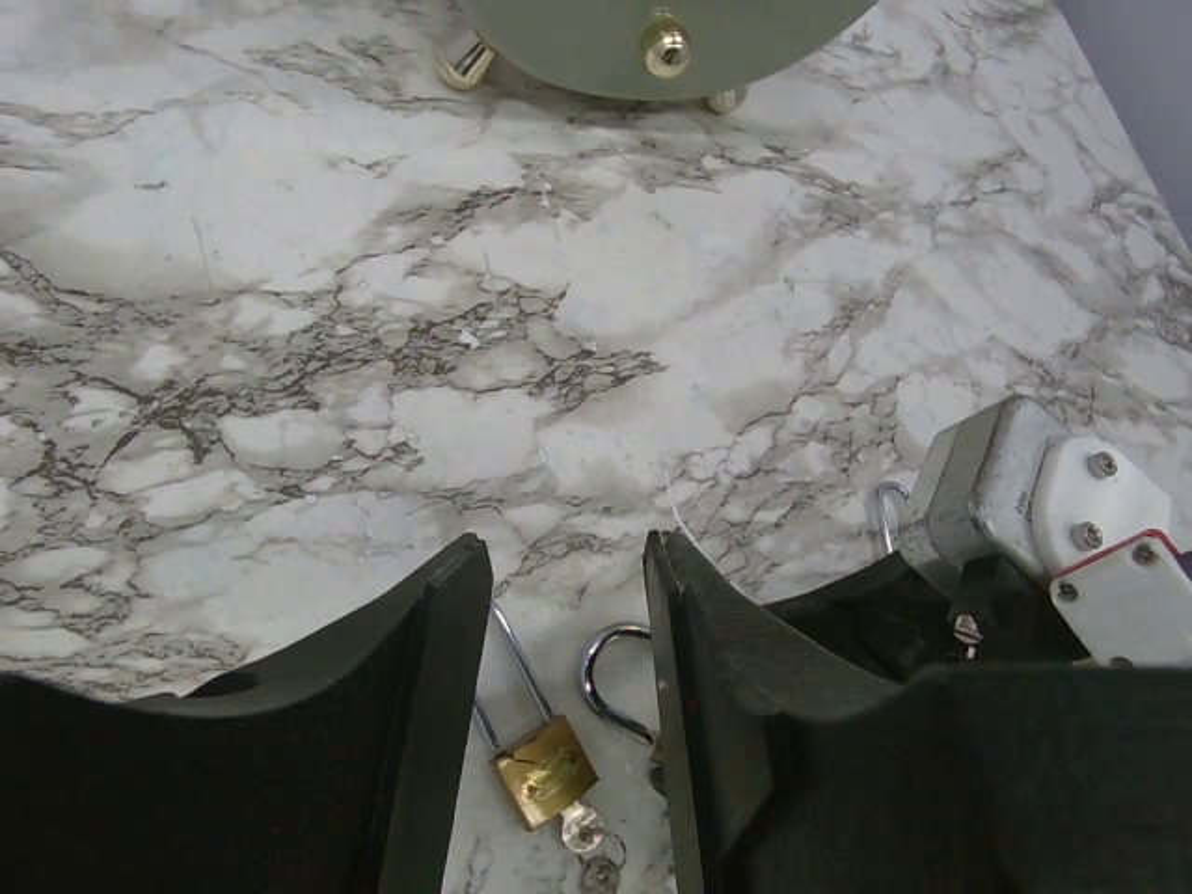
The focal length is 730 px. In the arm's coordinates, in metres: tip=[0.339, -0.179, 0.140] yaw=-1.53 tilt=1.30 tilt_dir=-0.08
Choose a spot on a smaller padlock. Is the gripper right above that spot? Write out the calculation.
Smaller padlock: pixel (541, 770)
Spot straight below the gripper: (437, 640)
Error right in the picture ≈ 0.035 m
Error up in the picture ≈ -0.042 m
Picture right, in the arm's axes = (cos(yaw), sin(yaw)) = (cos(-1.53), sin(-1.53)) = (0.041, -0.999)
Picture up, in the arm's axes = (-sin(yaw), cos(yaw)) = (0.999, 0.041)
Move = error right * picture right + error up * picture up = 0.035 * (0.041, -0.999) + (-0.042) * (0.999, 0.041) = (-0.041, -0.037) m
New position = tip + move = (0.339, -0.179) + (-0.041, -0.037) = (0.298, -0.216) m
Length of the move = sqrt((-0.041)^2 + (-0.037)^2) = 0.055 m
Lined up (within 0.02 m)? 0.055 >= 0.02, so no
